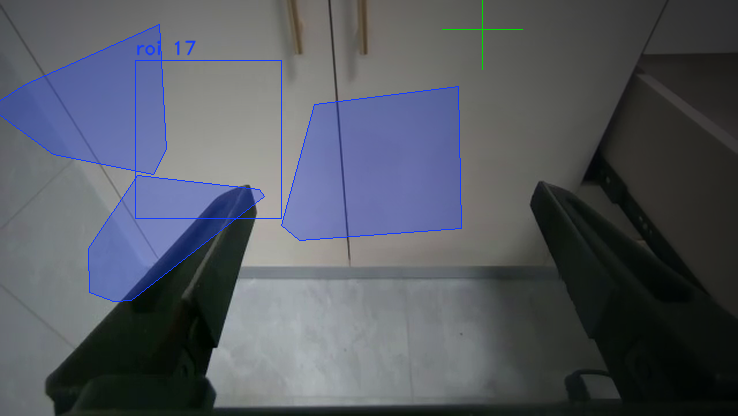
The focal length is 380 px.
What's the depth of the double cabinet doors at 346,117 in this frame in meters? 0.544
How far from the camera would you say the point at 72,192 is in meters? 0.597
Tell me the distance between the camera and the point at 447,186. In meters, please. 0.632
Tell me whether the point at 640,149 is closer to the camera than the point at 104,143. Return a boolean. true
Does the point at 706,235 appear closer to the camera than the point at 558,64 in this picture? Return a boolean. true
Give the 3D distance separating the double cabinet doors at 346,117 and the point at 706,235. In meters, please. 0.453
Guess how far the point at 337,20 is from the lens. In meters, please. 0.453
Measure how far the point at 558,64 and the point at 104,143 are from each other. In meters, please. 0.675
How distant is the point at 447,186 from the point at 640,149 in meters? 0.271
